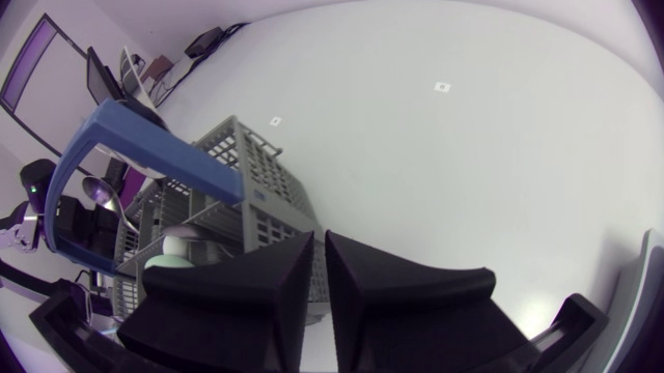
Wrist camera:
What's the additional depth of point [196, 55] compared with point [293, 75]?
A: 456 millimetres
B: 219 millimetres
C: 316 millimetres
D: 152 millimetres
A
Tell me how far into the scene point [248, 339] sits, measured from the camera.
A: 34 millimetres
B: 105 millimetres
C: 183 millimetres
D: 60 millimetres
A
Check if point [396, 333] is closer to camera than point [437, 39].
A: Yes
B: No
A
Checking: how far is point [279, 76] from my camera right now?
A: 193 millimetres
B: 400 millimetres
B
Distance of point [196, 55] relative to point [396, 333]?
A: 2757 millimetres
B: 1767 millimetres
C: 1132 millimetres
D: 4301 millimetres
C
